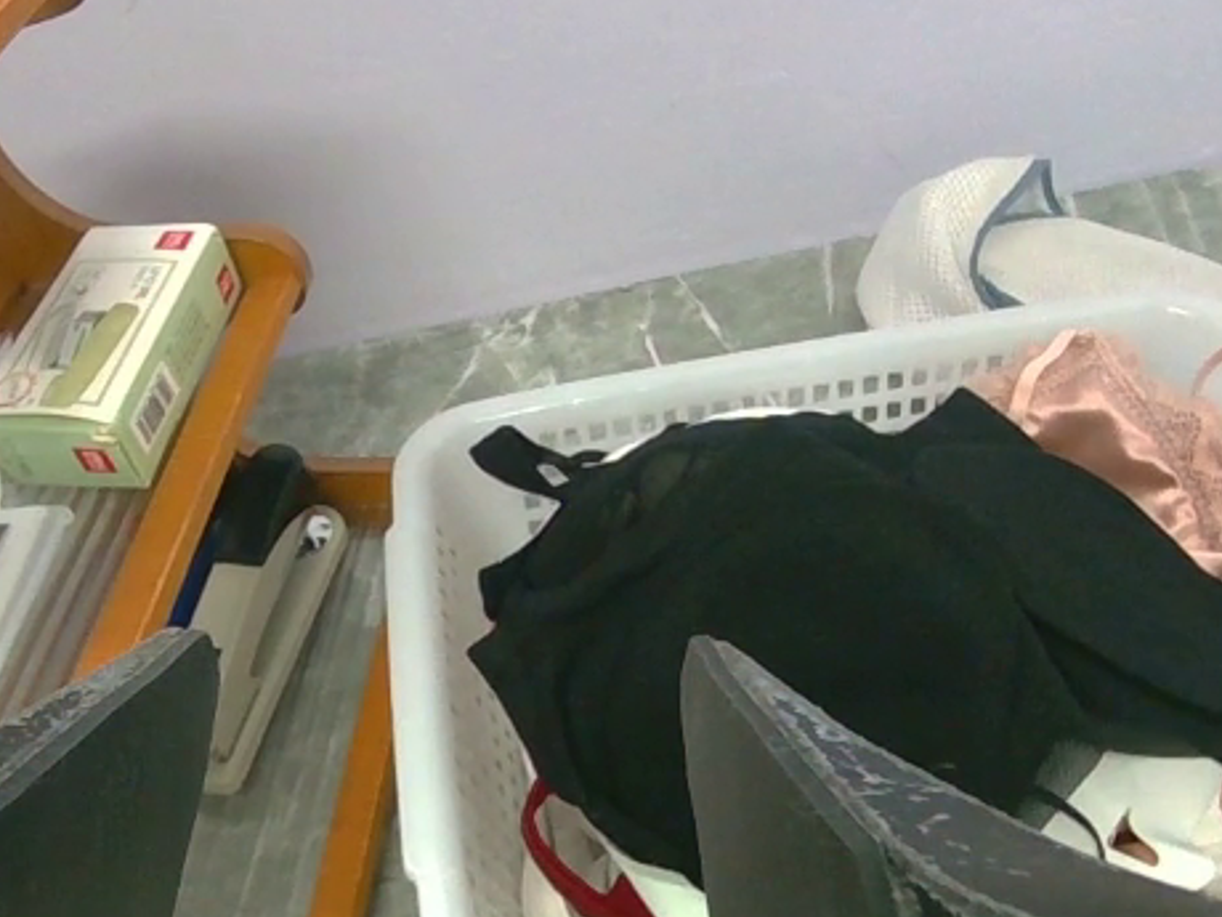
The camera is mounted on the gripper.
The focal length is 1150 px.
Prompt: From the camera's own point of view, is the stapler toward its left or right?
(A) left (B) right
Response: A

Prompt: To move the box at <86, 397> farther from the middle of the picture, which way would it have to go, left or right?
(A) left (B) right
Response: A

Prompt: In an unaltered print of this photo, which half, right or left, should you tell a friend to check for the stapler?
(A) right (B) left
Response: B

Prompt: If x were measured leftward from the right edge, which of the box at <86, 397> and the image centre would have the higher x, the centre or the object?
(A) the centre (B) the object
Response: B

